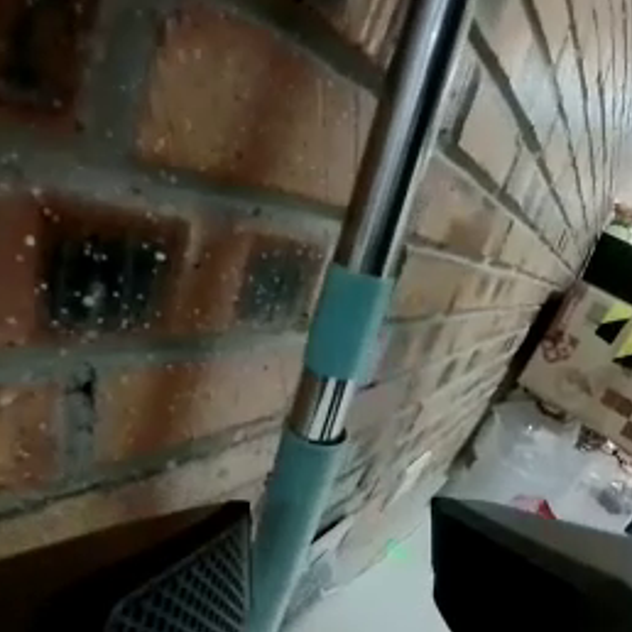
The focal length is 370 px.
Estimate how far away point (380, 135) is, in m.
0.119
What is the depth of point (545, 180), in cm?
39.7
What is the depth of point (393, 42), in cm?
13.4
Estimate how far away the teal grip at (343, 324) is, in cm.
13.5
